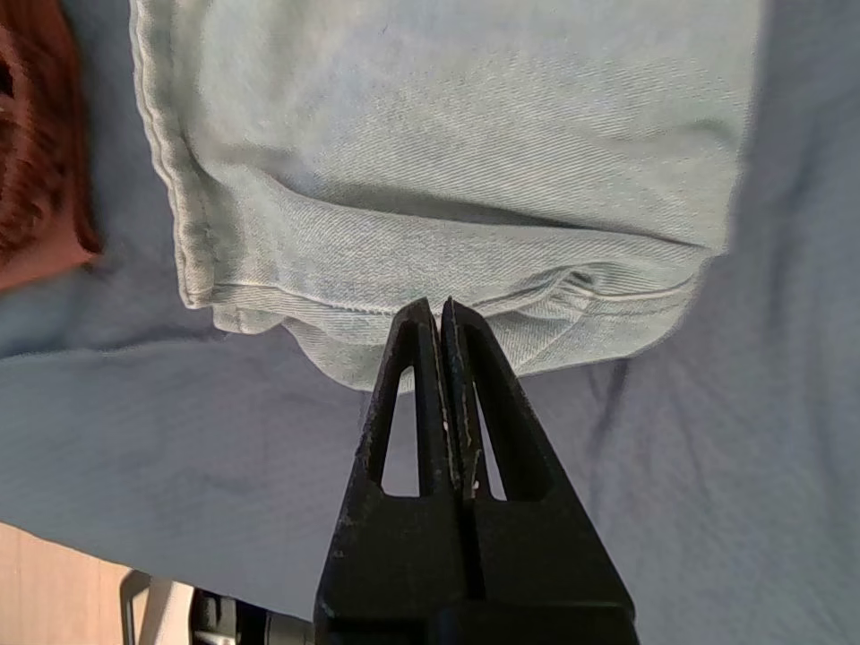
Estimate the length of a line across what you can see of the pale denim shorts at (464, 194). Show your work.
True size ≈ 24.5 cm
Opposite edges: (169, 194), (731, 194)
Apparent size = 731 - 169 = 562 px
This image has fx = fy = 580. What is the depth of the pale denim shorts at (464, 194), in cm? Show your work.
Distance = focal length * true size / apparent size = 580 * 24.5 / 562 = 25.3 cm
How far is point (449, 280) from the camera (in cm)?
23.7
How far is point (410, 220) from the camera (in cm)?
24.0
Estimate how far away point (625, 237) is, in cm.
22.9
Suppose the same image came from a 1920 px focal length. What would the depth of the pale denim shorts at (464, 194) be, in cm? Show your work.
Distance = focal length * true size / apparent size = 1920 * 24.5 / 562 = 83.7 cm
